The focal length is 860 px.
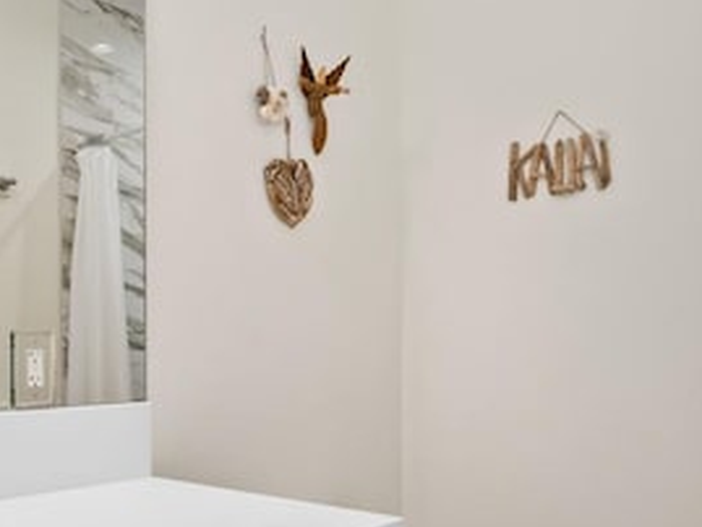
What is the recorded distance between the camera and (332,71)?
87.1 inches

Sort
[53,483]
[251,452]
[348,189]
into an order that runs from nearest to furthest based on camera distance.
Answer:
[53,483]
[251,452]
[348,189]

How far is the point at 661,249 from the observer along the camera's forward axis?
2194 millimetres

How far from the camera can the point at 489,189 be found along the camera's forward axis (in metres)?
2.42

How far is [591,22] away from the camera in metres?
2.30

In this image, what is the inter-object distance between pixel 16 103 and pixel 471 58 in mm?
1354

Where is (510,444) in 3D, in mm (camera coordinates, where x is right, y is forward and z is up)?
(395, 2336, -473)

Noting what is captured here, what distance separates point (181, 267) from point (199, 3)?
22.7 inches

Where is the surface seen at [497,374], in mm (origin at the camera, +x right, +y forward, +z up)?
(365, 2370, -295)

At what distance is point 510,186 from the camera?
2.39 m

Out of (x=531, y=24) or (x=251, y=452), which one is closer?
(x=251, y=452)

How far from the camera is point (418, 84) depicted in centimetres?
253

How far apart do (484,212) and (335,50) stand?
0.58 m

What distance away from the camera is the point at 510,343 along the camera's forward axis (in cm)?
236

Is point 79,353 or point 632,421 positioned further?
point 632,421

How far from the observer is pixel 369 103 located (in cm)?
241

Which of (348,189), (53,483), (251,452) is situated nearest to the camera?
(53,483)

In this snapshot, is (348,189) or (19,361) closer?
(19,361)

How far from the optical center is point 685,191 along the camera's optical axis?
2.17 metres

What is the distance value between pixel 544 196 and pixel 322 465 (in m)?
0.88

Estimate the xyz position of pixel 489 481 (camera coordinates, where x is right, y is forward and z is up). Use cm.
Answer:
(35, 236, -58)

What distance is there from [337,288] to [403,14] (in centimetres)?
85

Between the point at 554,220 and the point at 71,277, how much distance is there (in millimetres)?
1288
